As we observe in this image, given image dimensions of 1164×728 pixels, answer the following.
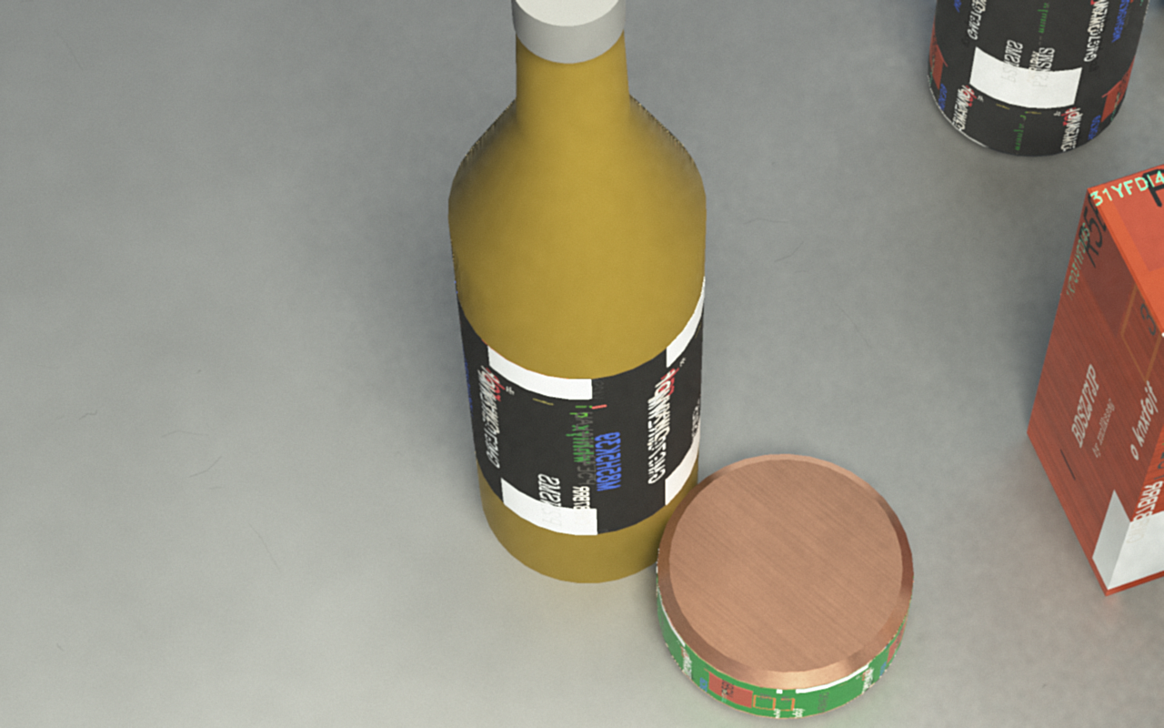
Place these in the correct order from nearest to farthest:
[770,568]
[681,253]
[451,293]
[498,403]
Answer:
[681,253]
[498,403]
[770,568]
[451,293]

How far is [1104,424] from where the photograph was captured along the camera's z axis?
3.123 feet

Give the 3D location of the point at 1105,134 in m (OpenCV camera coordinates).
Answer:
(0.194, -0.085, 1.098)

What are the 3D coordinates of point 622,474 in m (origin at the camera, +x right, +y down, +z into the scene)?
(0.013, 0.035, 0.947)

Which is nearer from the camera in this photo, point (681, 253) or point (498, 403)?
point (681, 253)

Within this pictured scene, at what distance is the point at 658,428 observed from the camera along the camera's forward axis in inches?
36.69

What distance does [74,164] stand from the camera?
1.101 m

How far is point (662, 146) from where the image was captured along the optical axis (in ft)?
2.772

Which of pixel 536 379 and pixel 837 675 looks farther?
pixel 837 675

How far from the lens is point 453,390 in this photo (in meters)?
1.053

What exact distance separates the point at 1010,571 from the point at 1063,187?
0.156m

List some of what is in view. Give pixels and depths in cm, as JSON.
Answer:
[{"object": "bottle", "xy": [580, 303], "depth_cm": 84.9}]

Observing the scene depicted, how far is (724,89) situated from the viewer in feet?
3.645

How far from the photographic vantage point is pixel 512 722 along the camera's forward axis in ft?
3.261

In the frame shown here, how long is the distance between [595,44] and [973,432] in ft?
1.046

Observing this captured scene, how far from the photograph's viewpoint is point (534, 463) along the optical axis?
94.2 cm

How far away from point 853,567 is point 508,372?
0.506 feet

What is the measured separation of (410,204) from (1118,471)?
11.32 inches
